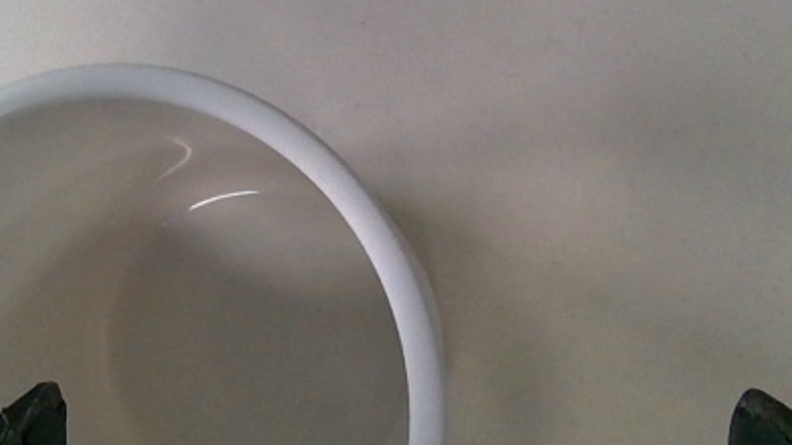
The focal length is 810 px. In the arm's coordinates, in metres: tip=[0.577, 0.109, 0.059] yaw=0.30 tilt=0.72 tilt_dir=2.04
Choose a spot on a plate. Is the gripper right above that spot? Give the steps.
Plate: pixel (655, 101)
Going straight down, the gripper lands at: (396, 410)
Error right in the image ≈ 0.054 m
Error up in the image ≈ 0.067 m
Image right, in the arm's axes = (cos(yaw), sin(yaw)) = (cos(0.30), sin(0.30)) = (0.955, 0.296)
Image up, in the arm's axes = (-sin(yaw), cos(yaw)) = (-0.296, 0.955)
Move = error right · image right + error up · image up = 0.054 · (0.955, 0.296) + 0.067 · (-0.296, 0.955) = (0.032, 0.080) m
New position = tip + move = (0.577, 0.109) + (0.032, 0.080) = (0.609, 0.189) m
Length of the move = √(0.032² + 0.080²) = 0.086 m
Lined up (within 0.02 m)? 0.086 ≥ 0.02, so no
